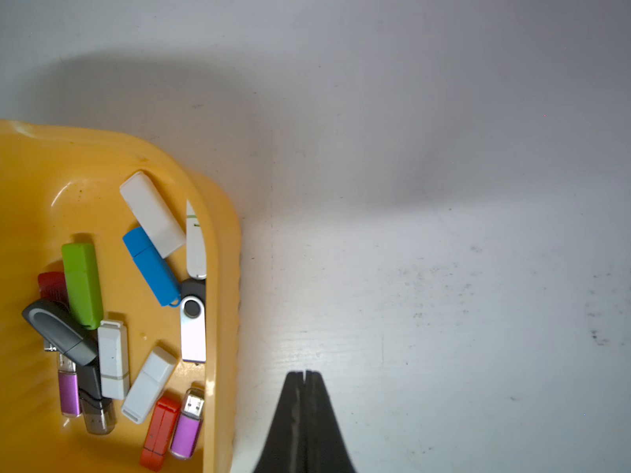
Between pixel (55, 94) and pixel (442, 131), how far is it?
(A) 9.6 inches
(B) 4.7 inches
A
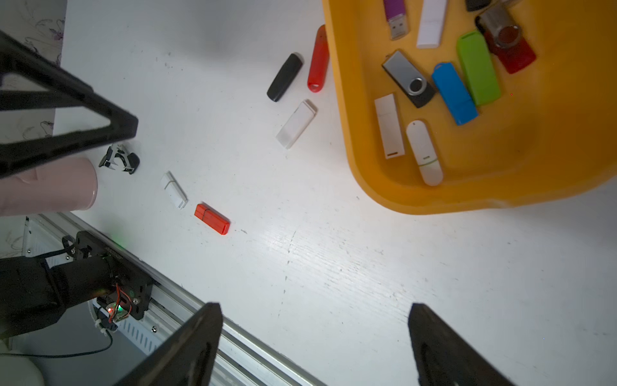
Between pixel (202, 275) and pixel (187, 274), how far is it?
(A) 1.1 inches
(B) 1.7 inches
A
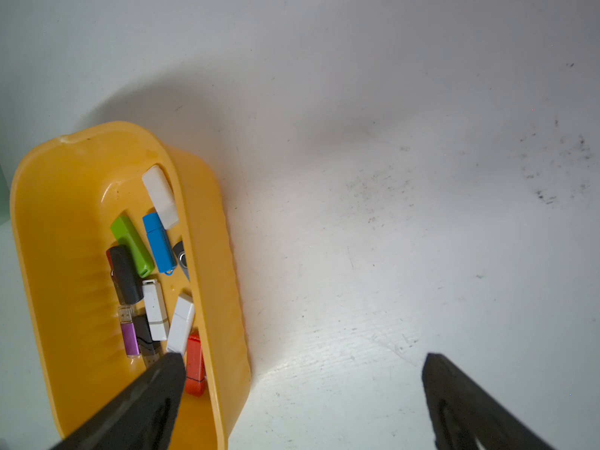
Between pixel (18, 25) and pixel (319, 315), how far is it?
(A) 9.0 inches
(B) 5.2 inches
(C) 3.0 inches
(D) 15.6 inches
D
